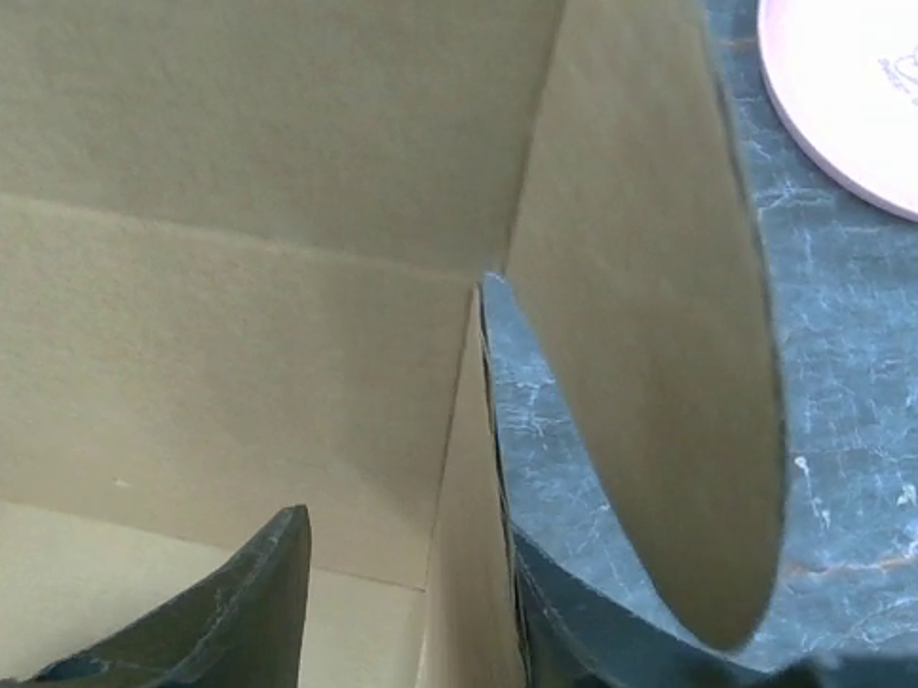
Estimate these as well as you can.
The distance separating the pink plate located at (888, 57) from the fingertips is 38.8 cm.
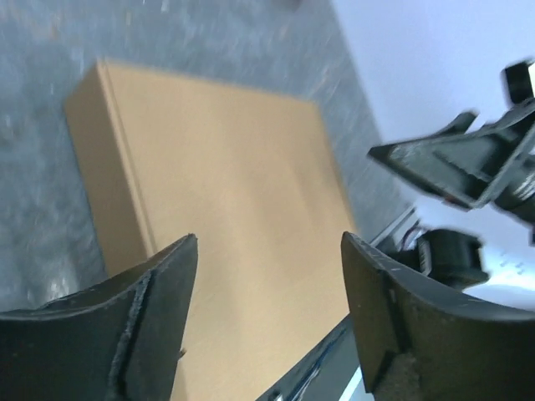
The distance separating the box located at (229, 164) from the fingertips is 11.9 cm.
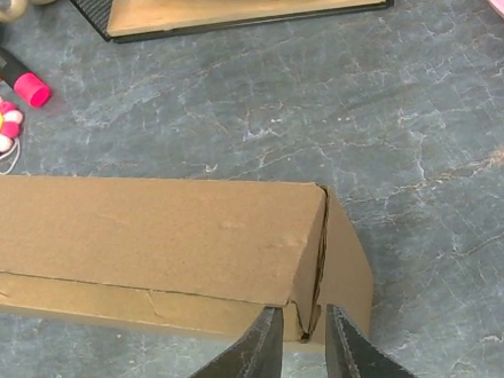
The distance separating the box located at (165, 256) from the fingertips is 6.3 cm.
